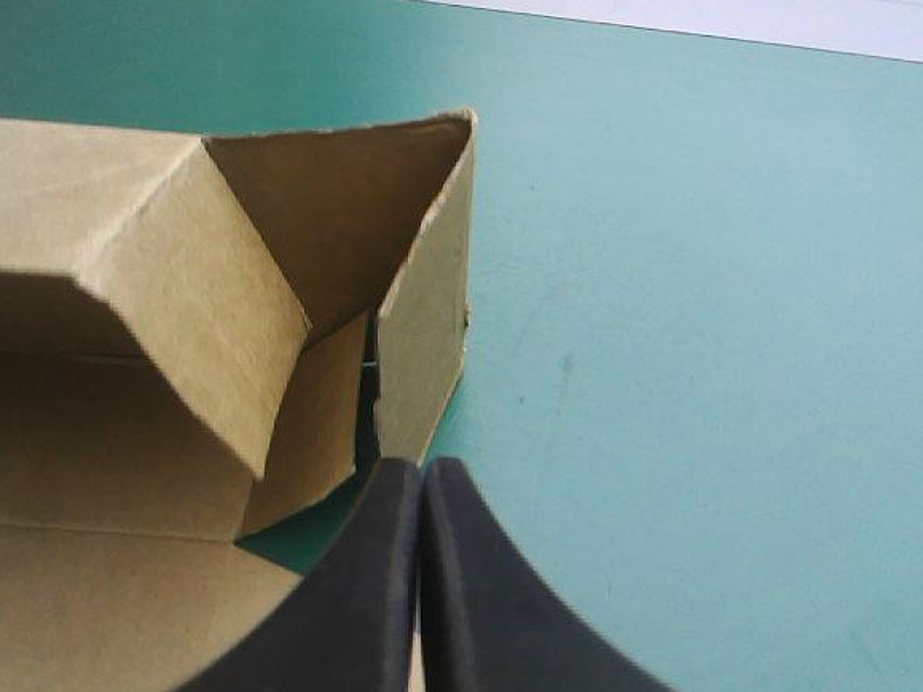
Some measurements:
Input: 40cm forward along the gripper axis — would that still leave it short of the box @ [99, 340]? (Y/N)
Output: N
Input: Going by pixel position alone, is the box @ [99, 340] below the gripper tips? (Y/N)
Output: N
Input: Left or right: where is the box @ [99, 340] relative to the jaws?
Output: left
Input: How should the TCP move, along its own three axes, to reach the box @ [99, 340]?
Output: left 16.2cm; down 8.6cm; forward 27.1cm
